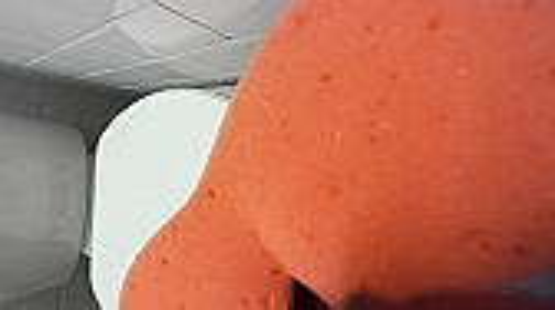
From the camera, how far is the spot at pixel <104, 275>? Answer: 46.2cm.
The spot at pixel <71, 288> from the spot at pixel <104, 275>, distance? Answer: They're about 40.2cm apart.
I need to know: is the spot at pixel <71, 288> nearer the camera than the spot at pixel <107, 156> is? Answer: nope
